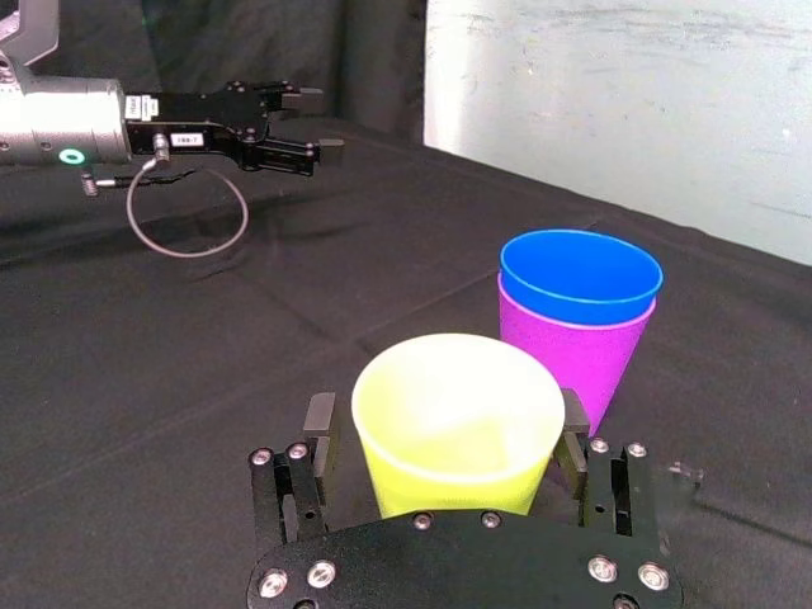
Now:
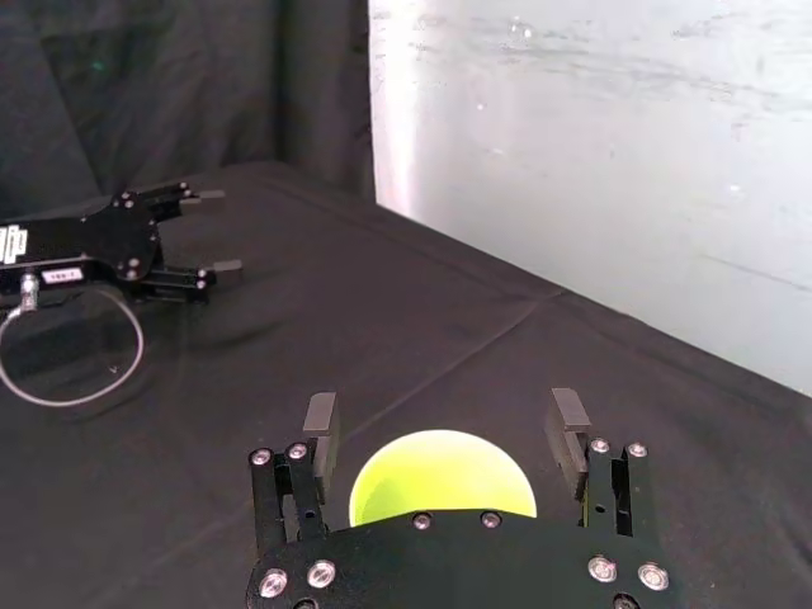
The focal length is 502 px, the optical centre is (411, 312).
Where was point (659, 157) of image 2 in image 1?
[709, 108]
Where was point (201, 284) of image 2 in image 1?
[309, 153]
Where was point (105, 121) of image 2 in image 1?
[184, 65]
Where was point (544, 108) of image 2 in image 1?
[596, 67]
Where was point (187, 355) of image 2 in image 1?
[277, 242]
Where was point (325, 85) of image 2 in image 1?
[383, 48]
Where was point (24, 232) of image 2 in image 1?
[155, 101]
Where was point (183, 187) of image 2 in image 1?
[285, 83]
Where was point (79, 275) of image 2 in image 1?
[200, 142]
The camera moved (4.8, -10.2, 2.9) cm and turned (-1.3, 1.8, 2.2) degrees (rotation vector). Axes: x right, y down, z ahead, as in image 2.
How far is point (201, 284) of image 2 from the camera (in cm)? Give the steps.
Match in image 1: (309, 153)
Lens distortion: small
With the camera's turn undone = (309, 153) rotated by (1.3, -1.8, -2.2) degrees = (285, 144)
Disparity in y = 144 − 284 = -140 px
Pixels from centre = 144 − 312 = -168 px
Depth = (focal length × move down − pixels from centre × move ahead) ÷ disparity = (502 × (-10.2) − (-168) × 2.9) ÷ (-140) = (-5120.4 − (-487.2)) ÷ (-140) = -4633.2 ÷ (-140) = 33.1 cm
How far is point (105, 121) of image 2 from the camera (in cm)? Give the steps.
Match in image 1: (184, 65)
Lens distortion: small
With the camera's turn undone = (184, 65) rotated by (1.3, -1.8, -2.2) degrees = (152, 56)
Disparity in y = 56 − 121 = -65 px
Pixels from centre = 56 − 312 = -256 px
Depth = (focal length × move down − pixels from centre × move ahead) ÷ disparity = (502 × (-10.2) − (-256) × 2.9) ÷ (-65) = (-5120.4 − (-742.4)) ÷ (-65) = -4378 ÷ (-65) = 67.4 cm
